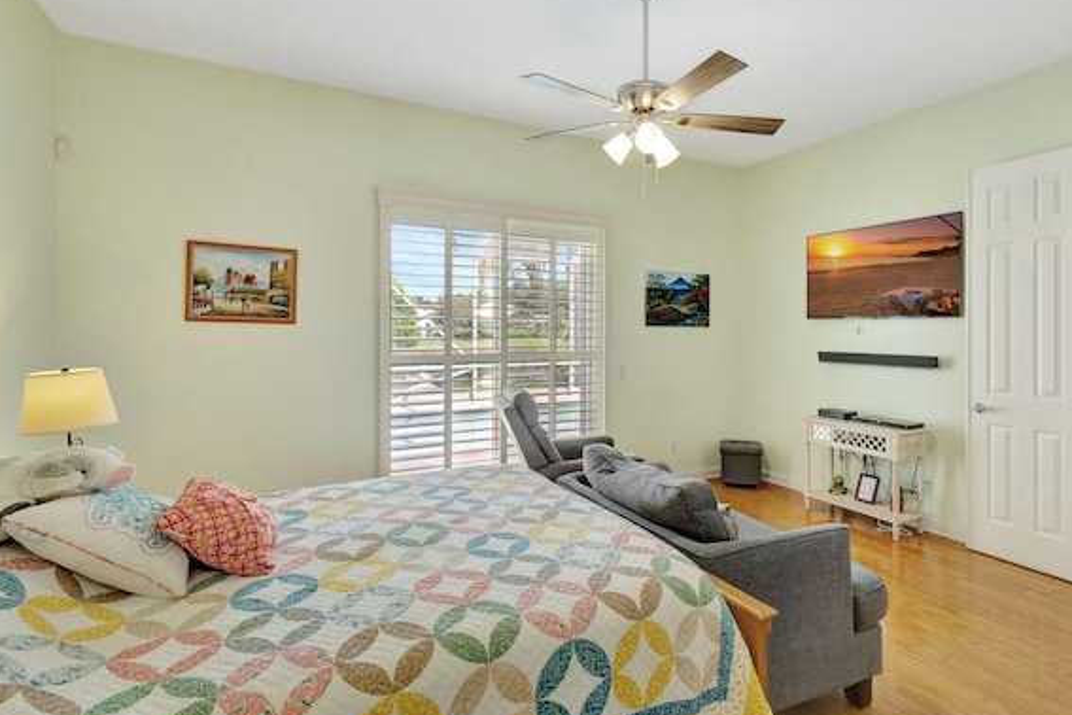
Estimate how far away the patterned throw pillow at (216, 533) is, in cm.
161.0
